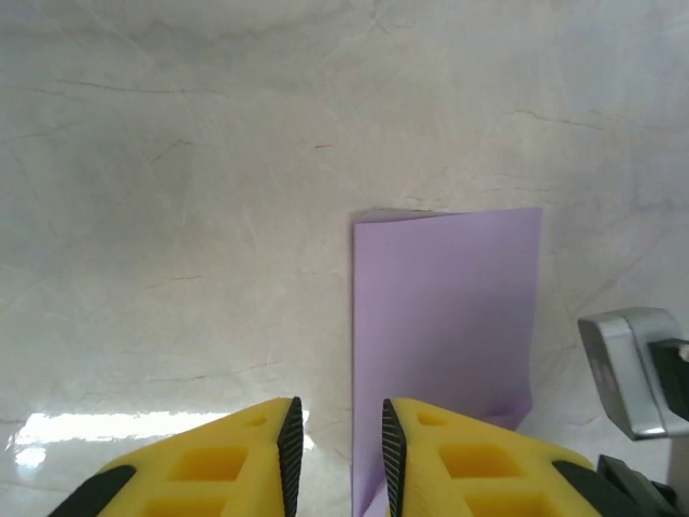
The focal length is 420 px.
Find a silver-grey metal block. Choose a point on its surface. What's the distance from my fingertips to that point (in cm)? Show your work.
Where the fingertips would meet: pixel (342, 419), depth ≈ 9.3 cm
Silver-grey metal block: pixel (630, 372), depth ≈ 14.0 cm
Ahead = object depth - fingertip depth = 14.0 - 9.3 = 4.7 cm
Right of the fingertips ≈ 9.7 cm
Down from the fingertips ≈ 0.2 cm
Straight-line distance = √(ahead² + right² + down²) = √(4.7² + 9.7² + 0.2²) = 10.8 cm
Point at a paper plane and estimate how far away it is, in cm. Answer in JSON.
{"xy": [447, 323], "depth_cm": 18.3}
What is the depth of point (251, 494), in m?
0.06
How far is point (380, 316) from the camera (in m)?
0.17
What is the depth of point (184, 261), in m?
0.13
